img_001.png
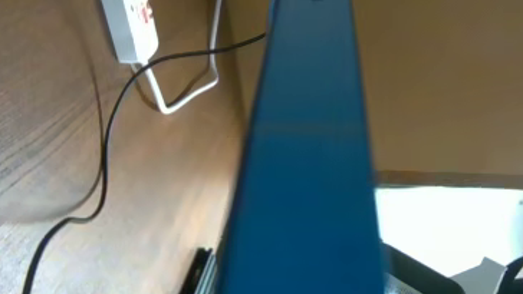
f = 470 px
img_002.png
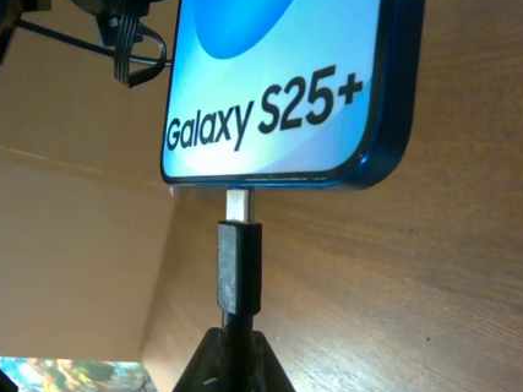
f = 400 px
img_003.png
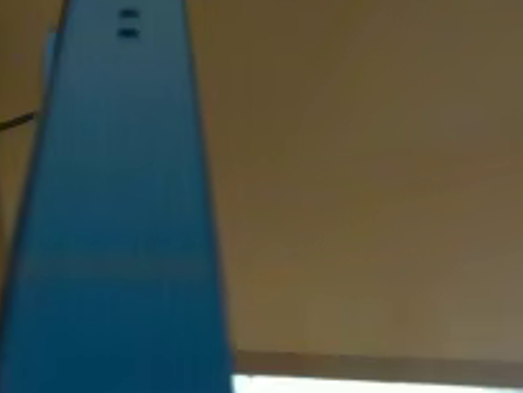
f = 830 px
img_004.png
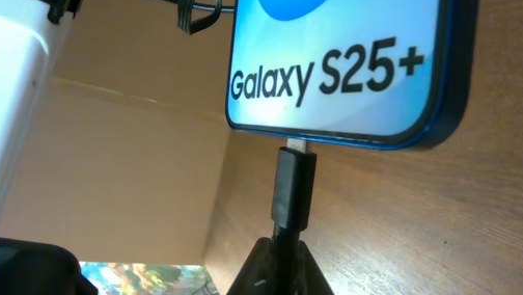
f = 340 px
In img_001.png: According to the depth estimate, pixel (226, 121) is 88cm from the camera.
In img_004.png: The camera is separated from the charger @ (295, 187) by 9cm.
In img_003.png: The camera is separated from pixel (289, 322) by 100cm.
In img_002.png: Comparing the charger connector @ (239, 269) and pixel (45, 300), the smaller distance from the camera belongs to the charger connector @ (239, 269).
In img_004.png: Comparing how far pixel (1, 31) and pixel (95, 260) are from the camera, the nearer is pixel (1, 31).
